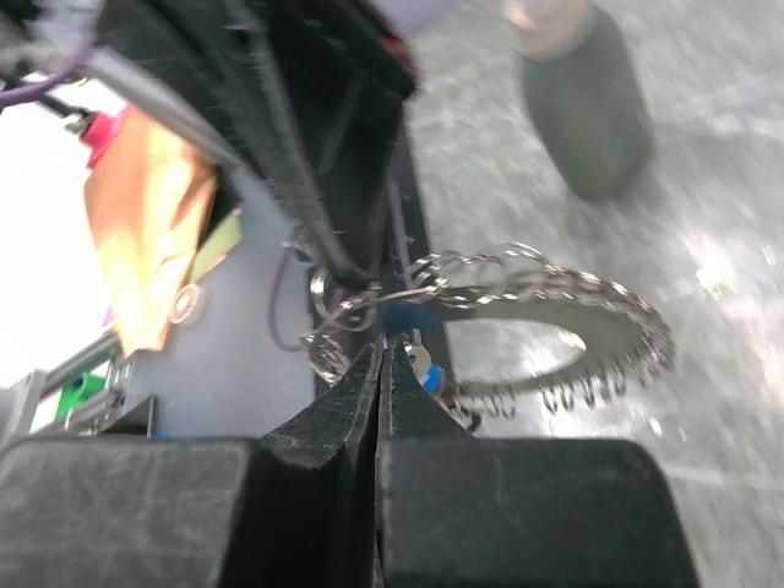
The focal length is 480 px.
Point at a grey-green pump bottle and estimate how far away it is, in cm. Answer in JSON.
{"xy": [581, 88], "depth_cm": 31.3}
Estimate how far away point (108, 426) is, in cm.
69.9
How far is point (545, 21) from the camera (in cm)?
28.5
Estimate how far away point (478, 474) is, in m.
0.032
